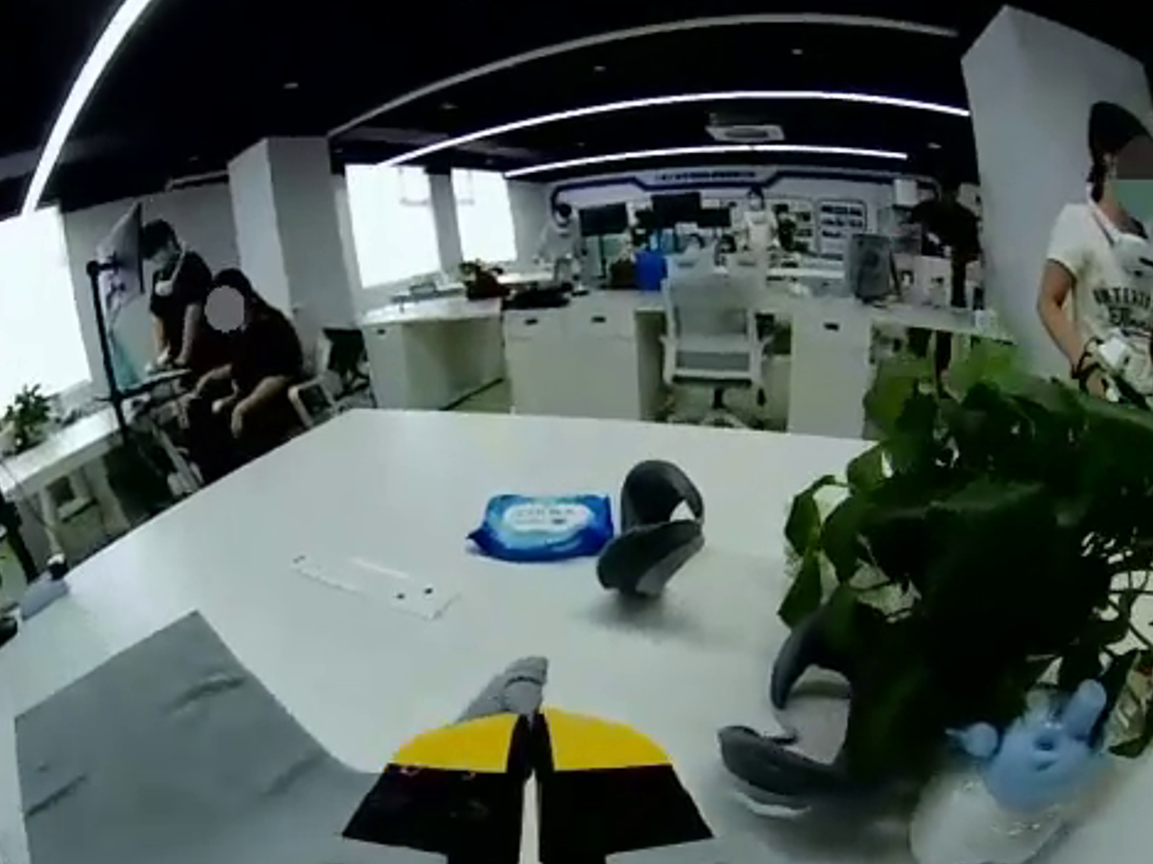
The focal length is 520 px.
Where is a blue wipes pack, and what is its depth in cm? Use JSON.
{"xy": [538, 525], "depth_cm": 64.9}
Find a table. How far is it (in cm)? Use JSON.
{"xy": [439, 486], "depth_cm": 85.0}
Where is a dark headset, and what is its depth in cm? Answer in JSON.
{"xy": [654, 528], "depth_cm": 46.5}
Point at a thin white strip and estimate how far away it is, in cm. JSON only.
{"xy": [370, 574], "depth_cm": 63.4}
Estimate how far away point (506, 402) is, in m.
3.75
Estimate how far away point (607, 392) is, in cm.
276.0
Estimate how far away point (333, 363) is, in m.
3.50
